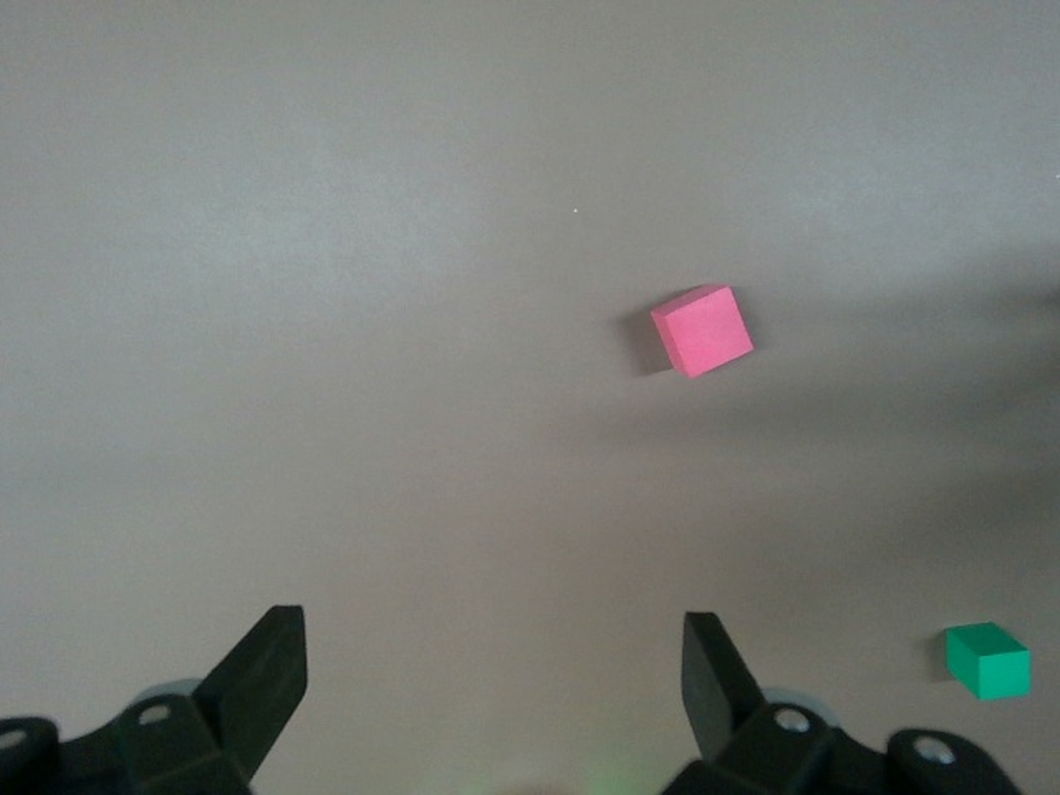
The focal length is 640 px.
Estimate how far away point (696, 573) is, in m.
0.648
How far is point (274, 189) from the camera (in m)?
0.565
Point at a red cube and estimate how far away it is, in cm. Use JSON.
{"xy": [699, 328], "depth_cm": 53.7}
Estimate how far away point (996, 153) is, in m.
0.564
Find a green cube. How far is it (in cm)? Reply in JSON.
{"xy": [989, 661], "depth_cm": 61.6}
